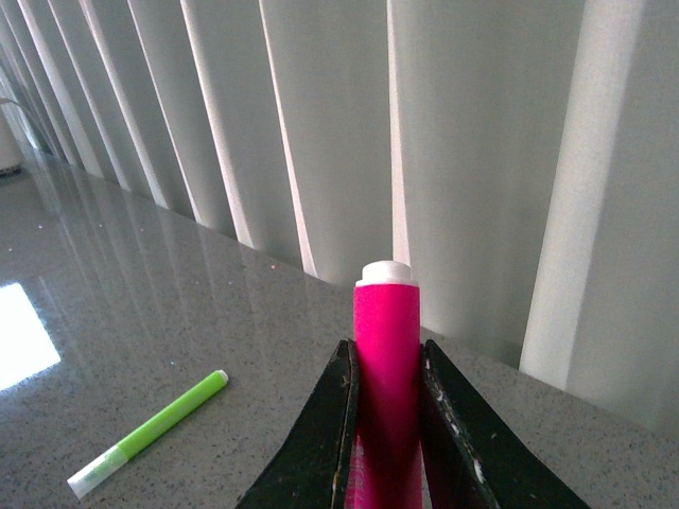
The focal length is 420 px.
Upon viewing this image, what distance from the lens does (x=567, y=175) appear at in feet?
0.876

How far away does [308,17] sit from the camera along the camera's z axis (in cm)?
36.2

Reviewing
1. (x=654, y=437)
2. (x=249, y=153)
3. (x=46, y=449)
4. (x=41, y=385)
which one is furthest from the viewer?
(x=249, y=153)

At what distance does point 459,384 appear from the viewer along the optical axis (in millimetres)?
80

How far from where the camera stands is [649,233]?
266 mm

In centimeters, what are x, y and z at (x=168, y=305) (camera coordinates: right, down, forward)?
(-21.7, 5.8, 53.1)

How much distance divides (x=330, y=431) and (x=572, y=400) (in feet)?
1.108

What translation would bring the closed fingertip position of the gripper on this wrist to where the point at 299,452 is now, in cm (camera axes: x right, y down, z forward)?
(-1.4, 0.7, -3.6)

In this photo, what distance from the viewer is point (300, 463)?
6.2cm

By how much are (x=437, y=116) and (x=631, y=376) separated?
254 millimetres

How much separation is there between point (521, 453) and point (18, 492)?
1.298 ft

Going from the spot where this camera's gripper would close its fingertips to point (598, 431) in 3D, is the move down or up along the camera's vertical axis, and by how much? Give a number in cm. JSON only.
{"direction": "down", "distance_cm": 10.5}

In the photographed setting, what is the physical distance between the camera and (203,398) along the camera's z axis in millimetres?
371

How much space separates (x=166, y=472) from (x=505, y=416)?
26.5 centimetres

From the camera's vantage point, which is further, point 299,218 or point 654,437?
point 299,218

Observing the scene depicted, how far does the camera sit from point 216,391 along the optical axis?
38.3cm

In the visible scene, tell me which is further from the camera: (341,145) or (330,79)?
(341,145)

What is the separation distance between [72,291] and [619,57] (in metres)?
0.660

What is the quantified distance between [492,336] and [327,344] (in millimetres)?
171

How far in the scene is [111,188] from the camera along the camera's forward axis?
1.026m

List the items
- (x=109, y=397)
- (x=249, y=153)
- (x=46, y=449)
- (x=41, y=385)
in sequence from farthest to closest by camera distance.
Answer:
(x=249, y=153), (x=41, y=385), (x=109, y=397), (x=46, y=449)

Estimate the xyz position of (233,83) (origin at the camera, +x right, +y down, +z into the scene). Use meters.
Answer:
(-0.122, -0.204, 0.485)

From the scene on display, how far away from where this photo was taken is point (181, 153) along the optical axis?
0.654 m

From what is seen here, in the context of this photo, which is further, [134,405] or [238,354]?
[238,354]

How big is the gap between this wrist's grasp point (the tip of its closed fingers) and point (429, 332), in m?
0.353

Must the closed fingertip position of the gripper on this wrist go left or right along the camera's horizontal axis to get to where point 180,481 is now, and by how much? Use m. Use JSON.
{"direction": "left", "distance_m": 0.125}

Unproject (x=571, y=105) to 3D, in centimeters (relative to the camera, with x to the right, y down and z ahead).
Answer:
(13.9, -9.3, 25.1)
